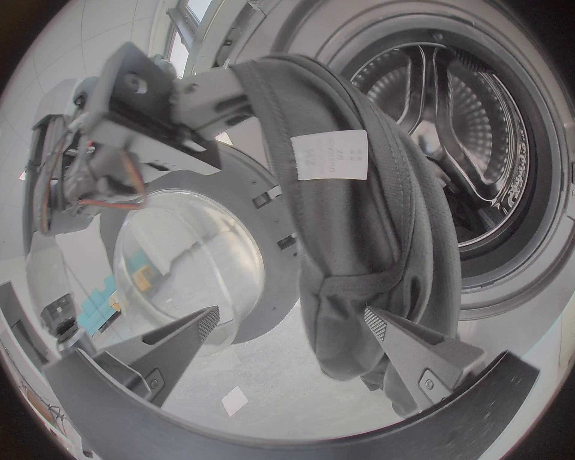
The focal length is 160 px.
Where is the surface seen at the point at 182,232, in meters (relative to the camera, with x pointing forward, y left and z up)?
(0.223, 0.171, -0.005)

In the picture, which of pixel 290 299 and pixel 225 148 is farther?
pixel 290 299

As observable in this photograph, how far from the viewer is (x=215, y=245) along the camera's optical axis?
23.1 centimetres

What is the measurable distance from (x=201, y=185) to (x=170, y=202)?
0.204 ft

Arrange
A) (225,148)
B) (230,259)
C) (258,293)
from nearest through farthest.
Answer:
(225,148)
(230,259)
(258,293)

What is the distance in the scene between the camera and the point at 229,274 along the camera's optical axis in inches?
9.62

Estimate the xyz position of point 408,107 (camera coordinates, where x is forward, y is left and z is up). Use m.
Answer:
(0.238, -0.275, 0.280)

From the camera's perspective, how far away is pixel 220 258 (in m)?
0.235

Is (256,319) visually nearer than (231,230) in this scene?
No

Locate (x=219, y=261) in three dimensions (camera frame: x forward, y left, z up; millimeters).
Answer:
(236, 110, -51)

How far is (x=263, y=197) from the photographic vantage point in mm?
225

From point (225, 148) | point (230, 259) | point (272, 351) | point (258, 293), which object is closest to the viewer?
point (225, 148)

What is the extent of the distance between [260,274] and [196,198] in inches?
6.42

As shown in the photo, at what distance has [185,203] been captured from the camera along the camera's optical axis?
211 millimetres

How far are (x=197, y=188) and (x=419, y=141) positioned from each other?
47.2 cm

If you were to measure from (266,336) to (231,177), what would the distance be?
0.635 m

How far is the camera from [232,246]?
23.2 centimetres

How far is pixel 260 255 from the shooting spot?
0.253m

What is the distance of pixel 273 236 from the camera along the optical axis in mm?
244

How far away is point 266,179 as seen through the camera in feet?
0.732

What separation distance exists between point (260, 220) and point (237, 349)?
0.658 metres

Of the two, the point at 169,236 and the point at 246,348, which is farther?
the point at 246,348

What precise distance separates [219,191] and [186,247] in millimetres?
110
